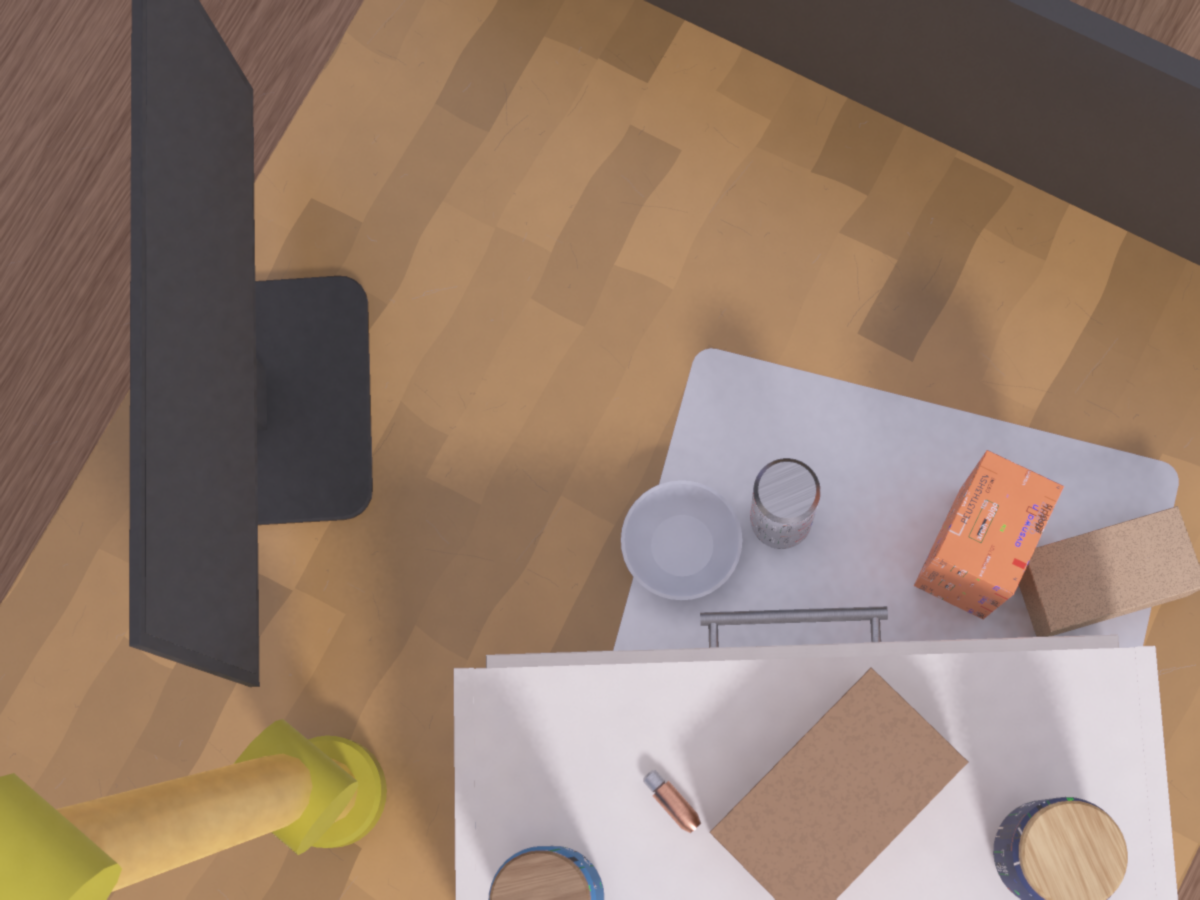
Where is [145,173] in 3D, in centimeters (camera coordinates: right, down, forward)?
(-30.9, -18.8, 126.3)

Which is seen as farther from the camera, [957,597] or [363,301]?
[363,301]

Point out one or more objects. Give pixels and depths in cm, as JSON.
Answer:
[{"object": "jar", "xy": [1060, 851], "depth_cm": 124.2}]

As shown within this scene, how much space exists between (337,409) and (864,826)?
1.975 ft

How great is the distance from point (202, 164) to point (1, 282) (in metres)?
1.362

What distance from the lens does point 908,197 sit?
164.1cm

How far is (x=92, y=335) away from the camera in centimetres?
263.4

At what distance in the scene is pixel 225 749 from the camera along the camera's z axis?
1576 millimetres

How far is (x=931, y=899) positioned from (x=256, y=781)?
494 millimetres

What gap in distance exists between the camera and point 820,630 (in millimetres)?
1566

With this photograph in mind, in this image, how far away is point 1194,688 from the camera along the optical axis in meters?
1.538

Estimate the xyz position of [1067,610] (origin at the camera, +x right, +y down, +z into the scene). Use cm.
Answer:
(37.6, 12.9, 149.2)

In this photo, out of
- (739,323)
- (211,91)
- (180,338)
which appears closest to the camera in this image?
(180,338)

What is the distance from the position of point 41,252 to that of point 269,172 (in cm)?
110.4

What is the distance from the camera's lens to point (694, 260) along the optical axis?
1.641 metres

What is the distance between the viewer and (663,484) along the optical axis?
156.6 cm

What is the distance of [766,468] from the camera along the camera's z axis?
4.800ft

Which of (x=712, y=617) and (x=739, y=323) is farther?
(x=739, y=323)
